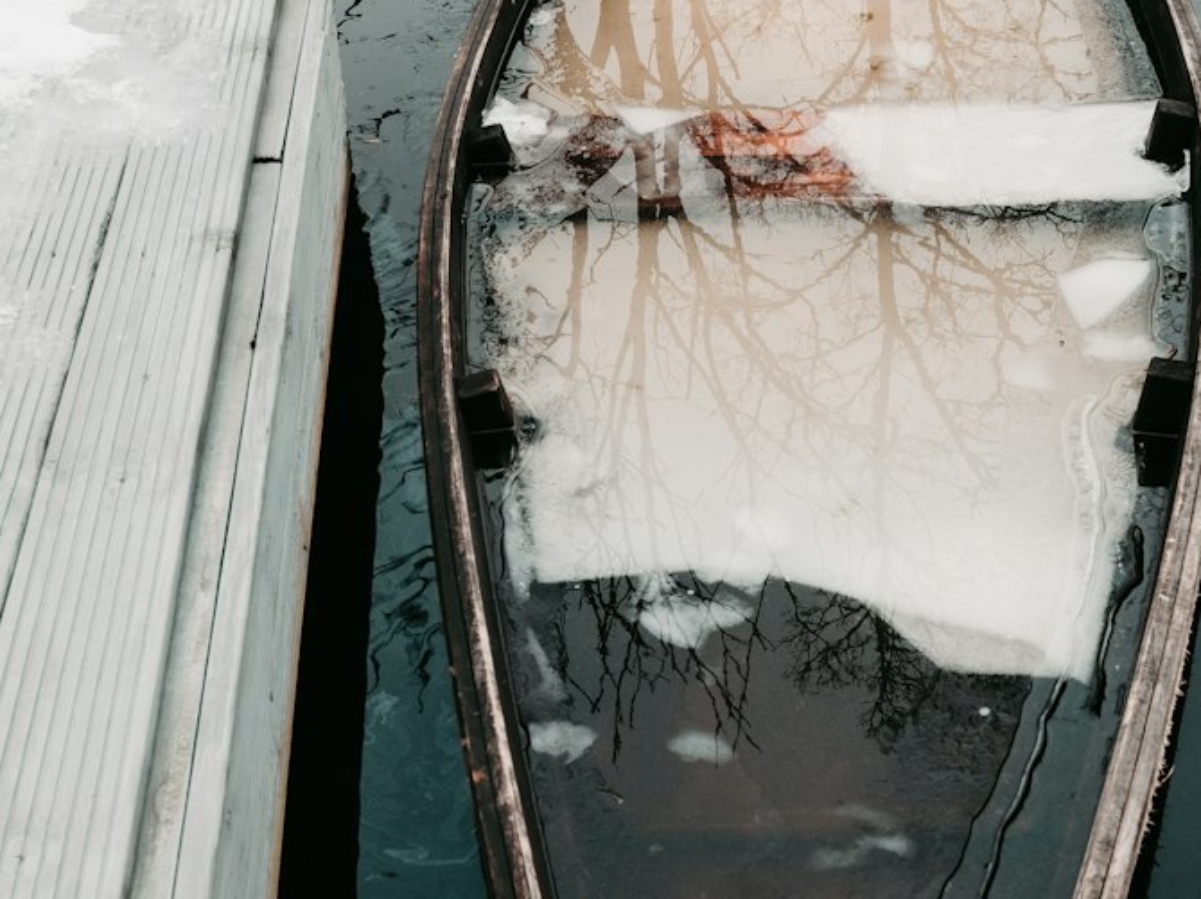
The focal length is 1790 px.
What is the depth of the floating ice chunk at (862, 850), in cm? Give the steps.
Opposite edges: (810, 860), (913, 842)
Actual size ≈ 24.0 cm
Size in the image = √((913 - 810)² + (860 - 842)²) = 105 px
Distance = focal length · actual size / size in the image = 1790 · 24.0 / 105 = 409.1 cm
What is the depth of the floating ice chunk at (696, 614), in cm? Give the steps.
Opposite edges: (636, 599), (756, 609)
Actual size ≈ 31.0 cm
Size in the image = √((756 - 636)² + (609 - 599)²) = 120 px
Distance = focal length · actual size / size in the image = 1790 · 31.0 / 120 = 462.4 cm
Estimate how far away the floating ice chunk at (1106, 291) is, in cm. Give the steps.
Opposite edges: (1067, 307), (1153, 263)
Actual size ≈ 30.1 cm
Size in the image = √((1153 - 1067)² + (307 - 263)²) = 97 px
Distance = focal length · actual size / size in the image = 1790 · 30.1 / 97 = 555.5 cm
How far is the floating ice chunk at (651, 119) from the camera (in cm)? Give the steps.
Opposite edges: (618, 111), (695, 114)
Actual size ≈ 27.0 cm
Size in the image = √((695 - 618)² + (114 - 111)²) = 77 px
Distance = focal length · actual size / size in the image = 1790 · 27.0 / 77 = 627.7 cm
